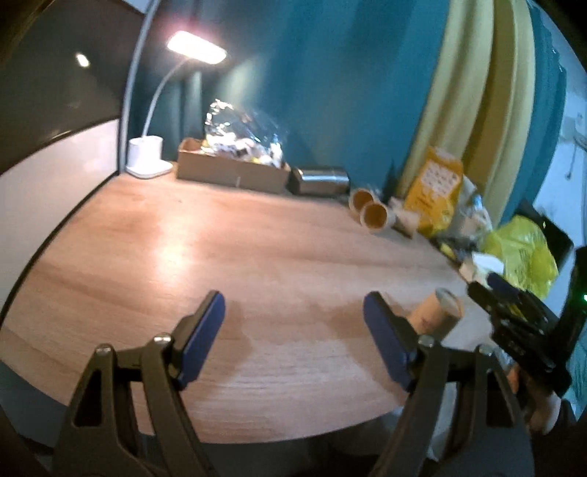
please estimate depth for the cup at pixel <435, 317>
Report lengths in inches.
Roughly 8.1in.
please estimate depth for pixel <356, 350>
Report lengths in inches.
Roughly 8.8in.
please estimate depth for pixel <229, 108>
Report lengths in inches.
Roughly 17.8in.
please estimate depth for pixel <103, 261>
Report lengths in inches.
Roughly 8.0in.
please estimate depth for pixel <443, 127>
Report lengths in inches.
Roughly 23.0in.
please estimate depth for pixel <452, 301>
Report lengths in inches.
Roughly 8.6in.
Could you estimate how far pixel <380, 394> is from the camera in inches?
Roughly 7.1in.
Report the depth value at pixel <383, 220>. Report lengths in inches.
Roughly 19.9in.
